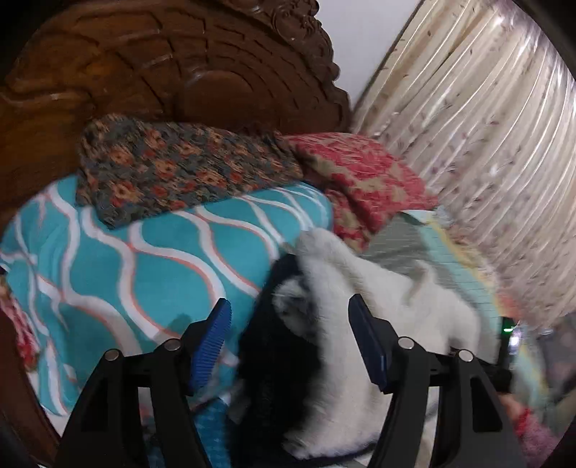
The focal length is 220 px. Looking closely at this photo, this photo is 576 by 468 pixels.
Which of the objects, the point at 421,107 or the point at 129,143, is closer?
the point at 129,143

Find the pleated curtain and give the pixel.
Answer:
(478, 151)

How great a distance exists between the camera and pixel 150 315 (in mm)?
143

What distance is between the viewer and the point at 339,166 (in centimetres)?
50.1

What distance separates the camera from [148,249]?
0.19m

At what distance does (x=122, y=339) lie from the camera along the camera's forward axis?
11.6cm

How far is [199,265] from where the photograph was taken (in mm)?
201

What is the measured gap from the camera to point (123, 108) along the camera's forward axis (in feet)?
0.85

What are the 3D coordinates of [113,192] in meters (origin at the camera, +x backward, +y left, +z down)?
(-0.206, 0.215, -0.064)

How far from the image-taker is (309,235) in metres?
0.25

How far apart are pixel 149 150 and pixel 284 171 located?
285mm

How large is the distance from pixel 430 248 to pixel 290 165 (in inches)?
16.84

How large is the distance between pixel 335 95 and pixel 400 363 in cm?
92.6

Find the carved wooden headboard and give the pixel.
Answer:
[172,61]

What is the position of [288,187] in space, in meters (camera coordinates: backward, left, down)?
(-0.435, -0.001, -0.113)

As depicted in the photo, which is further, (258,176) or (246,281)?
(258,176)

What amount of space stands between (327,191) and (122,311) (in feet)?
1.54

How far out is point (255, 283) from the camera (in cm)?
23.2

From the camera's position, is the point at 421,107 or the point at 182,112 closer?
the point at 182,112
